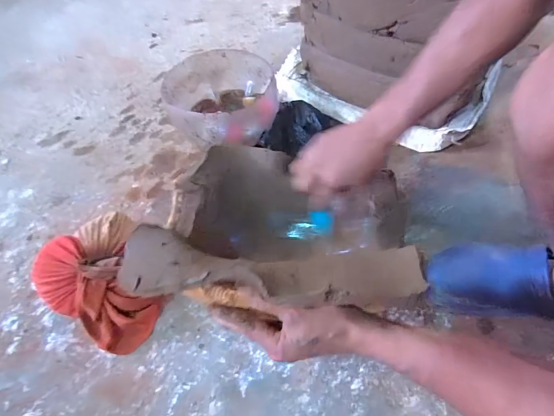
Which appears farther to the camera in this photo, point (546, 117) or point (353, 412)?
point (353, 412)

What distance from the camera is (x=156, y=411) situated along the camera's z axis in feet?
1.553

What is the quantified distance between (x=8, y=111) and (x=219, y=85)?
576 mm

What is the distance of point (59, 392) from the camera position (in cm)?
50.0

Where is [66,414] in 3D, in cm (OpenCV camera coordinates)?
(-29.7, 29.4, 48.3)

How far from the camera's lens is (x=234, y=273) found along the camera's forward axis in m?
0.298

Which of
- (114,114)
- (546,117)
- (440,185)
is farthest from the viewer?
(114,114)

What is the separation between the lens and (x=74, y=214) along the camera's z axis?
27.14 inches

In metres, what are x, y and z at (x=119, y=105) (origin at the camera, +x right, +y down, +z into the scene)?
(-0.412, -0.270, 0.883)

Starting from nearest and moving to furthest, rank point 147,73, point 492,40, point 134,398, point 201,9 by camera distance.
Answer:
point 492,40 → point 134,398 → point 147,73 → point 201,9

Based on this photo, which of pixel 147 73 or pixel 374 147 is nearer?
pixel 374 147

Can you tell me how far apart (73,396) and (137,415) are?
4.02 inches

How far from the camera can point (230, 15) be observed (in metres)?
1.150

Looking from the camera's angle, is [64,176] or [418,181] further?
[64,176]

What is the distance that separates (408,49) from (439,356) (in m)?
0.551

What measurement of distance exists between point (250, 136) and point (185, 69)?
0.816 feet

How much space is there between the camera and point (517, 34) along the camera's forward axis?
1.039ft

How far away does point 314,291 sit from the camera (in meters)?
0.296

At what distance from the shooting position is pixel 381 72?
0.685 meters

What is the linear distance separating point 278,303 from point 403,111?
0.263m

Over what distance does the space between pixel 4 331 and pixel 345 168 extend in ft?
1.991

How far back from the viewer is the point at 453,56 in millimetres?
334

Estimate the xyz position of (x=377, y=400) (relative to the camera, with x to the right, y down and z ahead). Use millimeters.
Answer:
(142, 271, 437)
